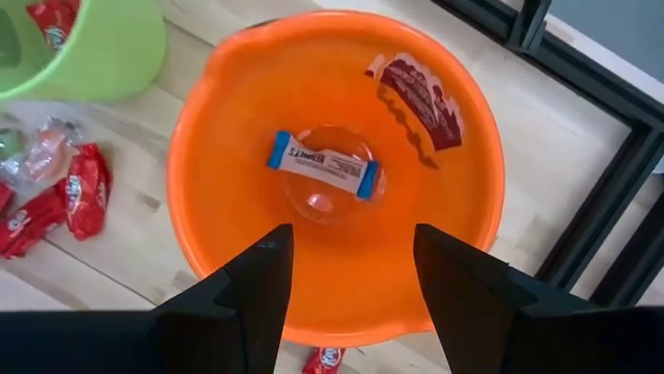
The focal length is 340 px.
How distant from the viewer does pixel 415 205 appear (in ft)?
0.812

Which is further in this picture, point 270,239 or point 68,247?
point 68,247

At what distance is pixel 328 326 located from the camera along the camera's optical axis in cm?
17.8

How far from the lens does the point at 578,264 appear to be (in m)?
0.292

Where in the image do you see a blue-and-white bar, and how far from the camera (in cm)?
[324, 164], 28.5 cm

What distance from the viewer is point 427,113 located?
0.203 metres

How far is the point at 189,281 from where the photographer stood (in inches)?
12.21

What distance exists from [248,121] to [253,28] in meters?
0.068

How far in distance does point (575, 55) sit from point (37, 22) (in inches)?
17.32

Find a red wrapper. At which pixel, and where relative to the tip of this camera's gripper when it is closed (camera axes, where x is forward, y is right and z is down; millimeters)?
(421, 99), offset (88, 43, -69)

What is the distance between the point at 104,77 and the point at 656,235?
45.6cm

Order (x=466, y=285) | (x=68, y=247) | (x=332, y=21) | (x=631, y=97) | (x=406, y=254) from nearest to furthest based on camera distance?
(x=466, y=285) → (x=332, y=21) → (x=406, y=254) → (x=631, y=97) → (x=68, y=247)

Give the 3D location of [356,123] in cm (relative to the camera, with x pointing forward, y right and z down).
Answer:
(27.7, 2.1, -5.1)

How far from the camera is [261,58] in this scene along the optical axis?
6.72 inches

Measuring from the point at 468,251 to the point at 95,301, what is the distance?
35.3 centimetres

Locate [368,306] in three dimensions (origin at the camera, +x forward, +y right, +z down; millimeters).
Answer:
(189, 22, 68)

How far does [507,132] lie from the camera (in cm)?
29.6

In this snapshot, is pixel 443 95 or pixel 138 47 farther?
pixel 138 47

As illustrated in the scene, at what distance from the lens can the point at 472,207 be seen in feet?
0.595
